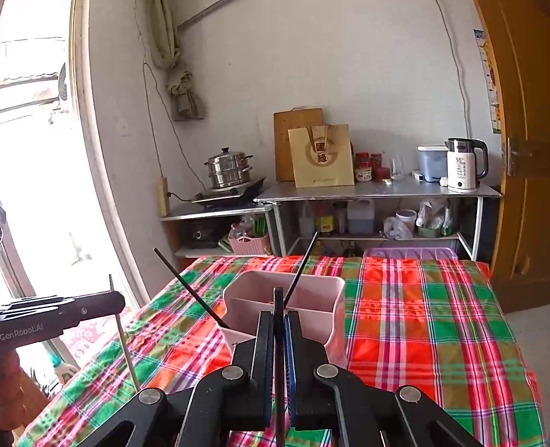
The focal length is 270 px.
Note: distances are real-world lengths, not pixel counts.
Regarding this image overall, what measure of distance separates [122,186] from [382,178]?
56.11 inches

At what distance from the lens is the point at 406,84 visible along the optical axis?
1.252 metres

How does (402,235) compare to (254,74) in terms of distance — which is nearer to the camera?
(402,235)

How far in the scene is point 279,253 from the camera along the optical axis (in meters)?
1.385

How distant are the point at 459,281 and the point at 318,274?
1.046 ft

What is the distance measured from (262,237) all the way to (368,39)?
132.9 cm

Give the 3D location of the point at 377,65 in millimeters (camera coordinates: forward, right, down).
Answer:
(1270, 589, -939)

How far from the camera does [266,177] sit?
5.664 ft

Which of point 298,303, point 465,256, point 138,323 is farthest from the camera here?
point 465,256

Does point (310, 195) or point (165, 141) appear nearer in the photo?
point (310, 195)

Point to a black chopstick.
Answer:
(279, 378)

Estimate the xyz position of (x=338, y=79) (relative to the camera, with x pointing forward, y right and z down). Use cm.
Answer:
(138.5, 37.1, -86.6)

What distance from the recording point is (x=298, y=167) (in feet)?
4.489

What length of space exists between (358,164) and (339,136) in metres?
0.254

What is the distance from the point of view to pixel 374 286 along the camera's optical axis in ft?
1.664

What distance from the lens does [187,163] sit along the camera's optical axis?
1.735m

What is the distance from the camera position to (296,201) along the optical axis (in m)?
1.554

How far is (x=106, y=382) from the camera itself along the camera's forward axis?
0.340m
